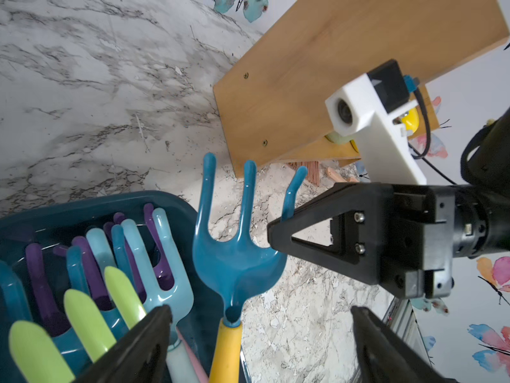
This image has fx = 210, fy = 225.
Is the gripper currently to the right of the storage box near <66, 212>, so that it must move left? Return JSON.
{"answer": true}

Up-down offset from the TCP line to the storage box near <66, 212>, per the wrist camera? Report lengths in centimetres. Return JSON. Use signs: + is up.
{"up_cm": 0.9}

After a 3 cm push forward along its pointing axis, is the end effector still shy of the storage box near <66, 212>? Return JSON.
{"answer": true}

